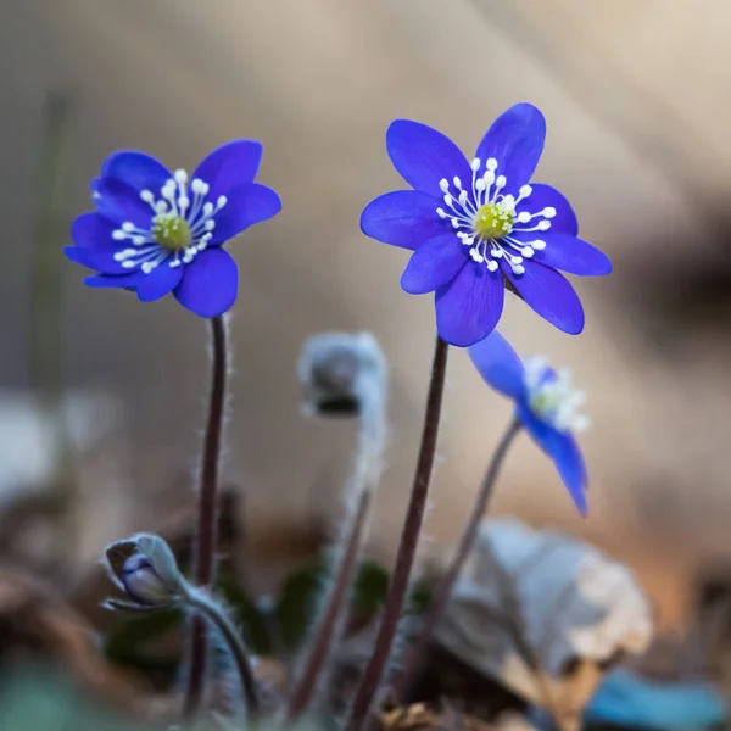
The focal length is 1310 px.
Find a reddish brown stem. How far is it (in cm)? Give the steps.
Pixel: (208, 514)
Edges: (194, 715), (219, 317)
Apparent span = √((219 − 194)² + (715 − 317)²) = 399 px
True span ≈ 4.2 cm
Depth = focal length × true span / apparent span = 1310 × 4.2 / 399 = 13.8 cm
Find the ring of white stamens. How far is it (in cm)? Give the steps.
Pixel: (492, 217)
Edges: (442, 178), (531, 256)
Apparent span = √((531 − 442)² + (256 − 178)²) = 118 px
True span ≈ 1.1 cm
Depth = focal length × true span / apparent span = 1310 × 1.1 / 118 = 12.2 cm
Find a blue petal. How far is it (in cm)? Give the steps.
Pixel: (559, 455)
Edges: (525, 406), (586, 512)
Apparent span = √((586 − 525)² + (512 − 406)²) = 122 px
True span ≈ 1.4 cm
Depth = focal length × true span / apparent span = 1310 × 1.4 / 122 = 15.0 cm
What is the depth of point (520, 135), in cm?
12.8
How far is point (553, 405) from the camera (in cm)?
15.5
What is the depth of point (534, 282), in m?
0.124
